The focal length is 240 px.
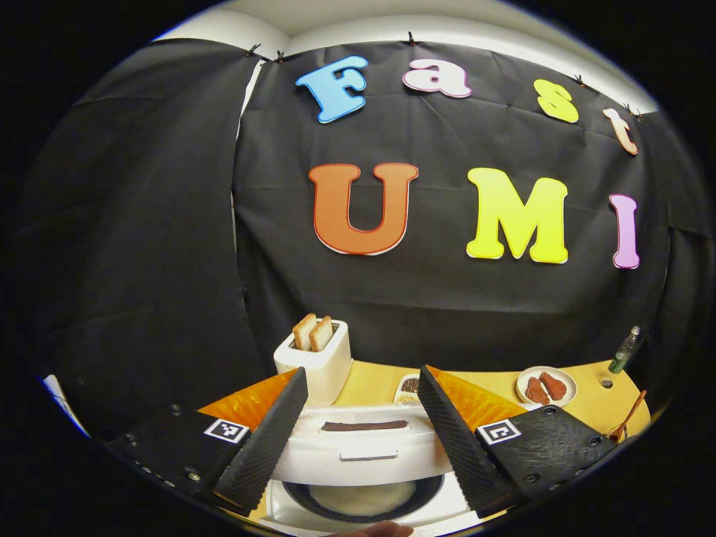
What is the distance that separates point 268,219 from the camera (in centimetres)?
68.5

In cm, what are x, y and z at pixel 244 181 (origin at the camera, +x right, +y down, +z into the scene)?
(-37.2, -32.0, 66.5)

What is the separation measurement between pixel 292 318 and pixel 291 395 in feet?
2.266

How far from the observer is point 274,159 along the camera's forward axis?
64.5 cm

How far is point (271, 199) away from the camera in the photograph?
2.196 ft

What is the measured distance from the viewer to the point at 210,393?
619 mm

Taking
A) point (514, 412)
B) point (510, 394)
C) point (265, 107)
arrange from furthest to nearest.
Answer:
point (265, 107), point (510, 394), point (514, 412)

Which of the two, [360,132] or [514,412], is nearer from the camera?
[514,412]

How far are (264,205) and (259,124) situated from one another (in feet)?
1.126

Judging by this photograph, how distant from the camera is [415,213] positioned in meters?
0.602

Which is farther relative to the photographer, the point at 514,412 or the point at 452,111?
the point at 452,111

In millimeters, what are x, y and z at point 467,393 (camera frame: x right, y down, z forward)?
(58, 77, 103)

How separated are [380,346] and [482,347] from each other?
12.61 inches

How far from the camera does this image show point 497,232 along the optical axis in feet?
1.839

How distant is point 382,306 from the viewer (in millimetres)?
669

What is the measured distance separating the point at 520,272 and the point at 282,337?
0.812 m

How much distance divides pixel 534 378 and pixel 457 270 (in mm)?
424

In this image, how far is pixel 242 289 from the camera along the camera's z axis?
73.5cm

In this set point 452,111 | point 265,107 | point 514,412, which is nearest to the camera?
point 514,412

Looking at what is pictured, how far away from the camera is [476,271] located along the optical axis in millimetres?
595

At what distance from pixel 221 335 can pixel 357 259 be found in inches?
21.02

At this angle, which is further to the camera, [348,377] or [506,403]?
[348,377]

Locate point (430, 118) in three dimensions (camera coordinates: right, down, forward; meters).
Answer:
(0.198, -0.487, 0.530)
